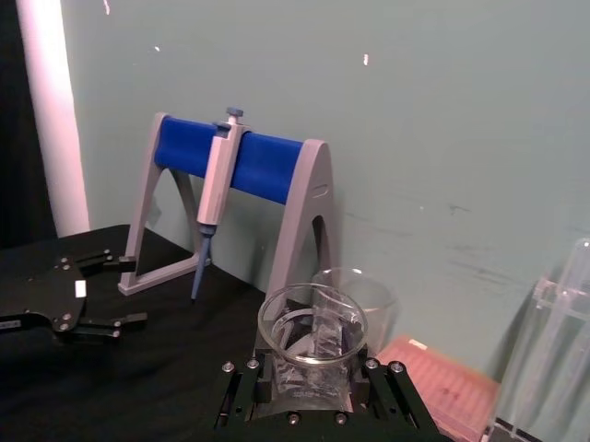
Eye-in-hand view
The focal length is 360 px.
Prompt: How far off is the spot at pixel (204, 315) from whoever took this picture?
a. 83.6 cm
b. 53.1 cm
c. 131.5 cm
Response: b

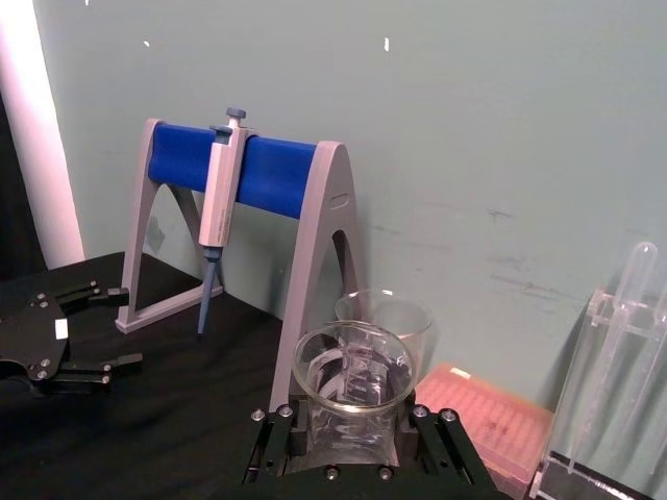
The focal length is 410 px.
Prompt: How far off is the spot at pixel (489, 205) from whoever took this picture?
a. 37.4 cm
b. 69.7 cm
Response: a

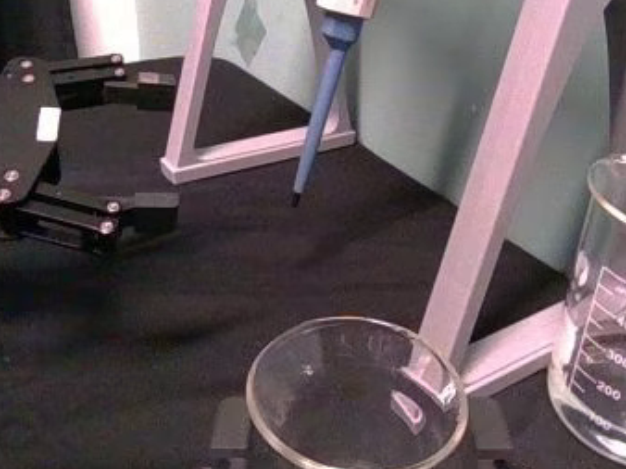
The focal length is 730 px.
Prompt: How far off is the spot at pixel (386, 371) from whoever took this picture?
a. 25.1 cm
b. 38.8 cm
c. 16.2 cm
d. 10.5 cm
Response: c

